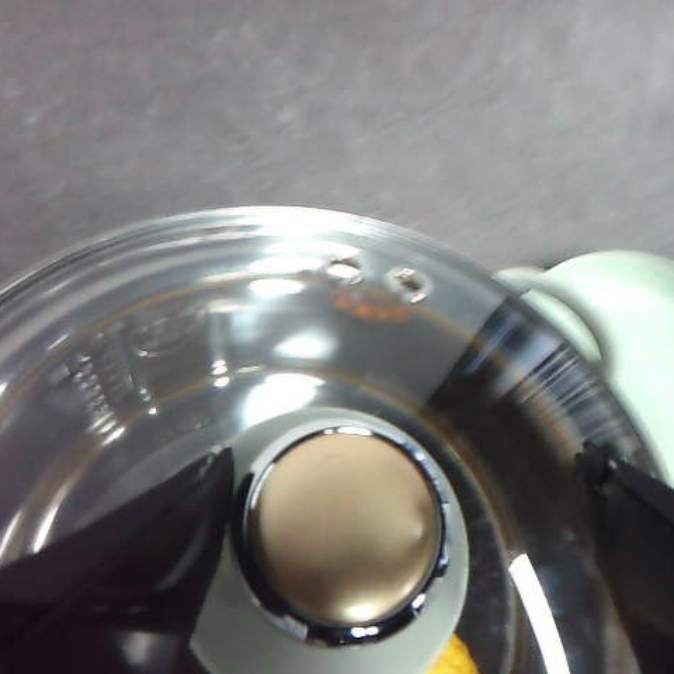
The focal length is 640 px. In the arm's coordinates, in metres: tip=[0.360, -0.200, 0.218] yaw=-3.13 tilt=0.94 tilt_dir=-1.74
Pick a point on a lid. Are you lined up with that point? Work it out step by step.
Lid: pixel (393, 506)
Spot straight below the gripper: (399, 476)
Gap right in the image ≈ -0.001 m
Gap up in the image ≈ -0.007 m
Image right, in the arm's axes = (cos(yaw), sin(yaw)) = (cos(-3.13), sin(-3.13)) = (-1.000, -0.012)
Image up, in the arm's axes = (-sin(yaw), cos(yaw)) = (0.012, -1.000)
Move = gap right · image right + gap up · image up = -0.001 · (-1.000, -0.012) + (-0.007) · (0.012, -1.000) = (0.001, 0.007) m
Target = tip + move = (0.360, -0.200) + (0.001, 0.007) = (0.361, -0.193) m
Length of the move = √(0.001² + 0.007²) = 0.007 m
Lined up (within 0.02 m)? 0.007 < 0.02, so yes
